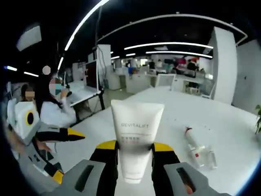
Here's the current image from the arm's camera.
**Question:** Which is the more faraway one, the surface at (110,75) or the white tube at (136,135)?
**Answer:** The surface at (110,75) is further away.

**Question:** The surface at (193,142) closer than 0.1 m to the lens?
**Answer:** Nope.

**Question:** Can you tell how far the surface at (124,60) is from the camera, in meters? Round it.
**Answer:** Looks like 5.02 m.

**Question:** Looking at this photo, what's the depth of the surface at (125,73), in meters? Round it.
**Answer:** Roughly 3.16 m.

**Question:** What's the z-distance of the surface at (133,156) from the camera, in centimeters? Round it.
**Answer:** 11 cm or so.

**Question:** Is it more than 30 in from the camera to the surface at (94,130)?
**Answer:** Nope.

